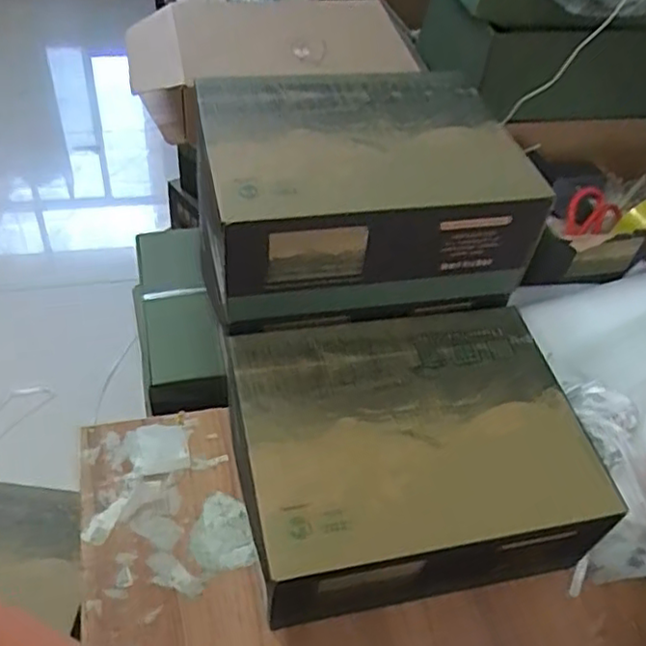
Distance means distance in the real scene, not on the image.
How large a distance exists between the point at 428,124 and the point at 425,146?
51 mm

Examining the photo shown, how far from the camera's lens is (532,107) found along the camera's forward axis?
0.942 meters

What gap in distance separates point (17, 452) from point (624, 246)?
62.39 inches

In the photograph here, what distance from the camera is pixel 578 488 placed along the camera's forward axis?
23.27 inches

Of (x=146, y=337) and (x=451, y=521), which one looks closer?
(x=451, y=521)

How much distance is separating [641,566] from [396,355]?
0.335 m

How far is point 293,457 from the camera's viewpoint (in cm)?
60.0

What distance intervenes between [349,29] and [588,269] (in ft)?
1.813

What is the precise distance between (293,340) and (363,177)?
0.586 feet

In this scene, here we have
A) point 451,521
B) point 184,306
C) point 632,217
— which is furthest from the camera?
point 184,306

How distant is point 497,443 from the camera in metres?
0.622

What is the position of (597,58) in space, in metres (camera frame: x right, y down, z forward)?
(0.369, -0.356, 0.893)

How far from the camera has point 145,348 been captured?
1099 mm

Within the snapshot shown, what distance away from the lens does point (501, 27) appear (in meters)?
0.903

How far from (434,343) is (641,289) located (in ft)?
1.213

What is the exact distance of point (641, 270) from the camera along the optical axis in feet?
2.955

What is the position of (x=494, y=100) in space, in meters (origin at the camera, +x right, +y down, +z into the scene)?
(0.236, -0.307, 0.915)

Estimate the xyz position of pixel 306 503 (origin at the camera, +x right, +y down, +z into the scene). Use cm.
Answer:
(-1.4, 15.4, 56.6)

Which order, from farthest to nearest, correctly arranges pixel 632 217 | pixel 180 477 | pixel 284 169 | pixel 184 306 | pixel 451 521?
pixel 184 306 > pixel 632 217 > pixel 180 477 > pixel 284 169 > pixel 451 521

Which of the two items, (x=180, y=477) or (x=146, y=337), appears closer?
(x=180, y=477)

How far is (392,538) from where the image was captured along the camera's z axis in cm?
55.2

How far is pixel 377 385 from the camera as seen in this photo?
2.160ft

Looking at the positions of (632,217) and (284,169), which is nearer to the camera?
(284,169)
